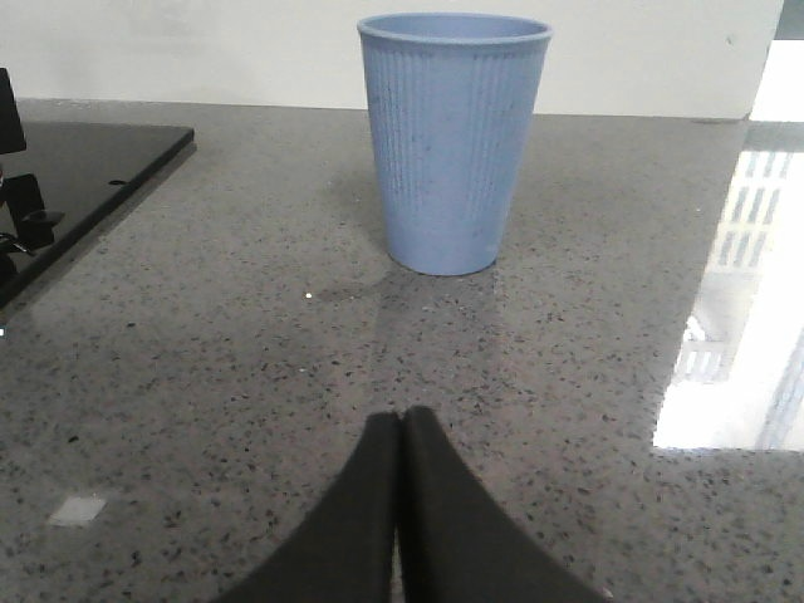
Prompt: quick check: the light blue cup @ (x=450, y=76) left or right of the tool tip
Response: Right.

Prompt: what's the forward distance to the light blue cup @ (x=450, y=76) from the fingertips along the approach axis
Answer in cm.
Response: 14.4 cm.

